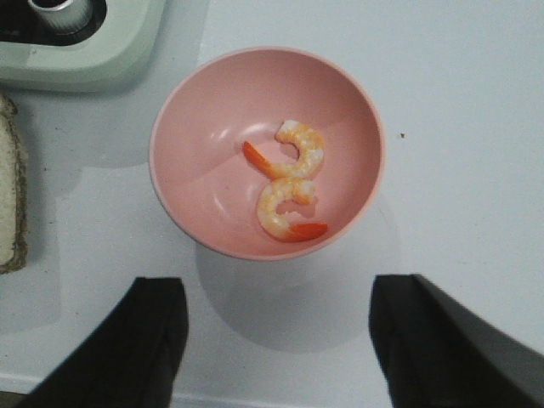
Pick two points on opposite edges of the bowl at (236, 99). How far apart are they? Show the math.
Actual size ~ 13.2 cm
Edge pixels: (150, 153), (383, 153)
Size in pixels = 383 - 150 = 233 px
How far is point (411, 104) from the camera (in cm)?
31.2
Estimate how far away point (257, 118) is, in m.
0.293
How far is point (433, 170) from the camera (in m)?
0.294
